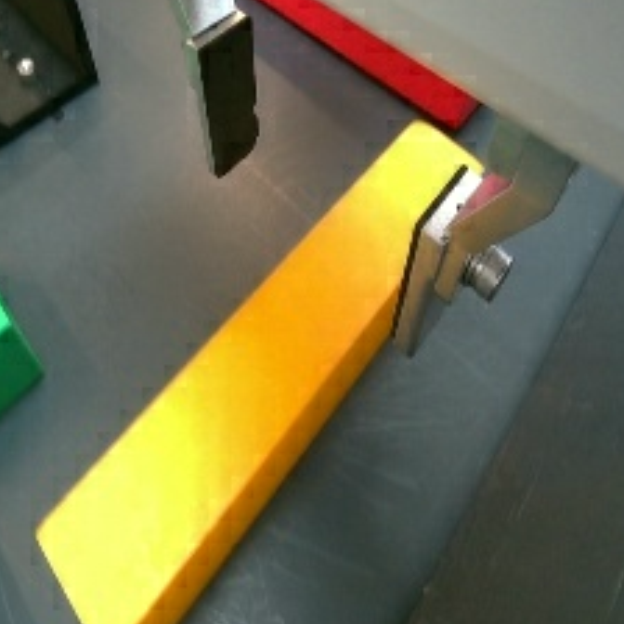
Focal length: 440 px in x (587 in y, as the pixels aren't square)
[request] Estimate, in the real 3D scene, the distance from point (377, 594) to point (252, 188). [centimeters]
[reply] Roughly 15.9 centimeters.
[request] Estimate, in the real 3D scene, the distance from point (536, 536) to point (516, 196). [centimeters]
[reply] Roughly 9.2 centimeters.
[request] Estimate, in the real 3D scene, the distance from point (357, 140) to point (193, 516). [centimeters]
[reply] Roughly 18.6 centimeters.
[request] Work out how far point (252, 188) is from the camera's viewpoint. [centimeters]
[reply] Roughly 23.3 centimeters.
